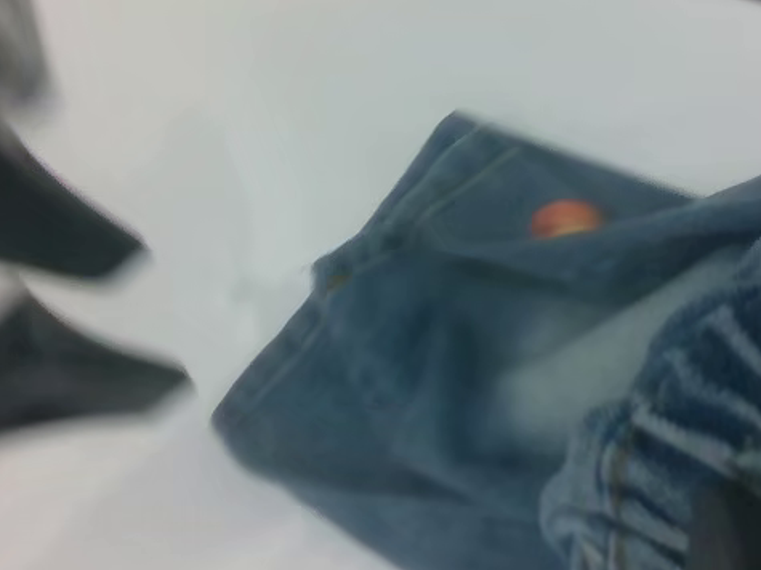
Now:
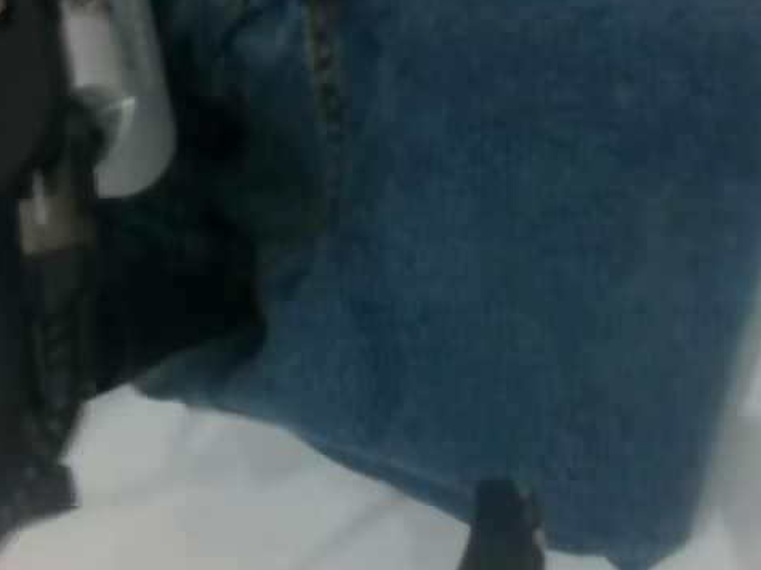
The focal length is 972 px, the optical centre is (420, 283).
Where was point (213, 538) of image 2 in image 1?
out of view
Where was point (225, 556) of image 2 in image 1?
out of view
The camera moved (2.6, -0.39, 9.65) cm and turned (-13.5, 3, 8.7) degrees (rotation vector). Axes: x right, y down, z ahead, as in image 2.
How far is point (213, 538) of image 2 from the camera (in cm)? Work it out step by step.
In image 1: out of view, so can't triangulate
Depth by eye ~ 28.2 cm
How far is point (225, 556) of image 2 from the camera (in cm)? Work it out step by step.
In image 1: out of view, so can't triangulate
Depth by eye ~ 27.9 cm
